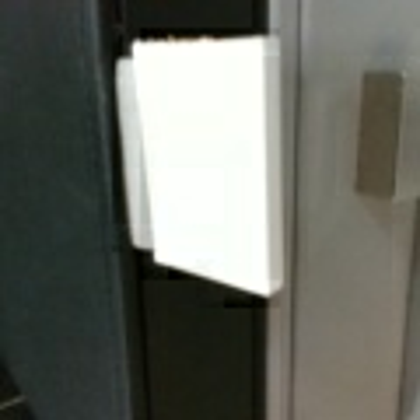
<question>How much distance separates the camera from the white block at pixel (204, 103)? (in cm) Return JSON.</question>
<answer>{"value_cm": 9.2}</answer>
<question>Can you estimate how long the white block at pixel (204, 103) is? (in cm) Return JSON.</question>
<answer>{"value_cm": 4.3}</answer>
